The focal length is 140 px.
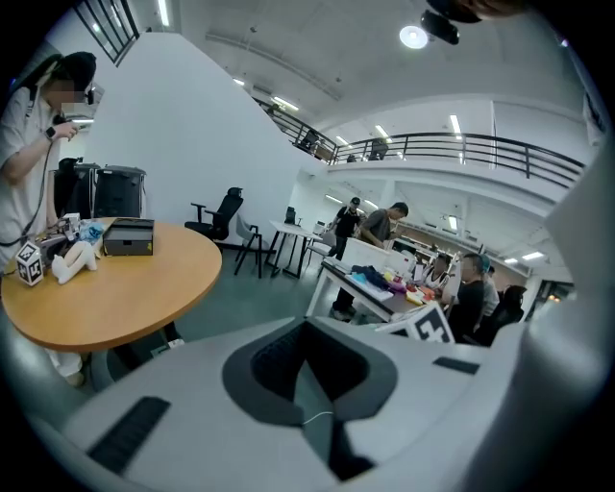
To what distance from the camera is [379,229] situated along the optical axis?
1.571m

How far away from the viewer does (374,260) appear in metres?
1.002

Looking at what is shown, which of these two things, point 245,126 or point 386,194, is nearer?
point 245,126

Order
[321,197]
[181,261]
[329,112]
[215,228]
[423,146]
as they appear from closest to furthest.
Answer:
1. [181,261]
2. [215,228]
3. [423,146]
4. [329,112]
5. [321,197]

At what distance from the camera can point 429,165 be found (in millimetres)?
2067

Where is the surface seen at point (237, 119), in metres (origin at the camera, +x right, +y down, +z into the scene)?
(-1.091, -2.004, 1.712)

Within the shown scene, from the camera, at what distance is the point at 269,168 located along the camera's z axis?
233.8 cm

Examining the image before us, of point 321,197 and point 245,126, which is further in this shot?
point 321,197

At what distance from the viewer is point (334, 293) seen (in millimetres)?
2222

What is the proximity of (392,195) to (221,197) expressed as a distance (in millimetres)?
3570

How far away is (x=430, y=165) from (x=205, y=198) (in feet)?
13.123

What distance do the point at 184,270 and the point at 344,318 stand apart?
1657 mm

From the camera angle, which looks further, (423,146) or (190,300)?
(423,146)

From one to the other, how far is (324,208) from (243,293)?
586.6 centimetres

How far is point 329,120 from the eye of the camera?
431.0 cm

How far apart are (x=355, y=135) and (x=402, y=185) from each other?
304.8 centimetres

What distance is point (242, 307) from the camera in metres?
1.309

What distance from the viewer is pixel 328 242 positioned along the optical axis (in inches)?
107.82

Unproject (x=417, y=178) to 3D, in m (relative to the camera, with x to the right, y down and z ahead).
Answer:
(2.253, -1.407, 2.385)

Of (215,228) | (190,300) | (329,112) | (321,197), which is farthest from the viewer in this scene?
(321,197)

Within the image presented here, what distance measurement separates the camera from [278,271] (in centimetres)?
223.9

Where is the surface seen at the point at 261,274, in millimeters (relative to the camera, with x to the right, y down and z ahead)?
(-661, 401, 2037)

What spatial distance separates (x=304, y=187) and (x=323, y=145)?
5.812ft
